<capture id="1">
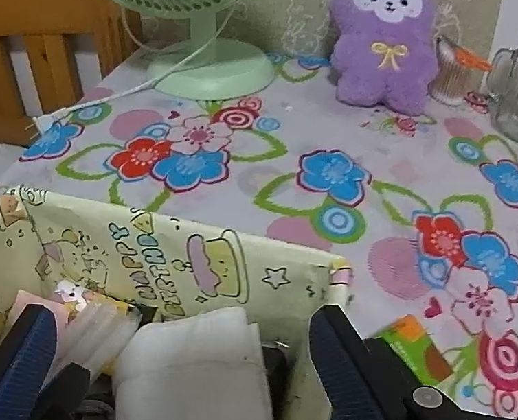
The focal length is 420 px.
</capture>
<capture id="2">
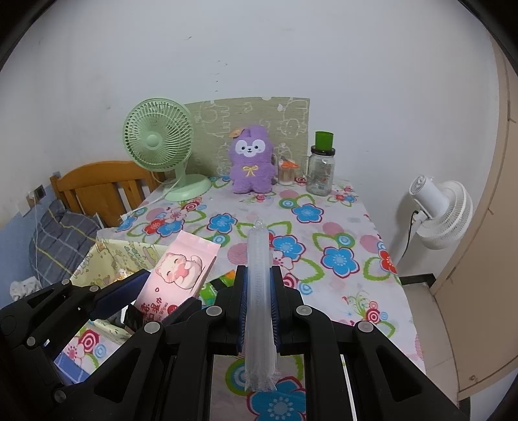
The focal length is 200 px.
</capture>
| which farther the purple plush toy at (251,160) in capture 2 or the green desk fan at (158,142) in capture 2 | purple plush toy |
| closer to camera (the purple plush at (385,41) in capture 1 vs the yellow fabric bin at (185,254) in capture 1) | yellow fabric bin |
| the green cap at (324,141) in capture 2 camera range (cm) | 49.4 |
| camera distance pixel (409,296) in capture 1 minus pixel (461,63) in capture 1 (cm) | -17.0 |
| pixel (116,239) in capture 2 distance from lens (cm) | 44.8 |
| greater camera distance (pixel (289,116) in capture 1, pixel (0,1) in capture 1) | pixel (0,1) in capture 1 |
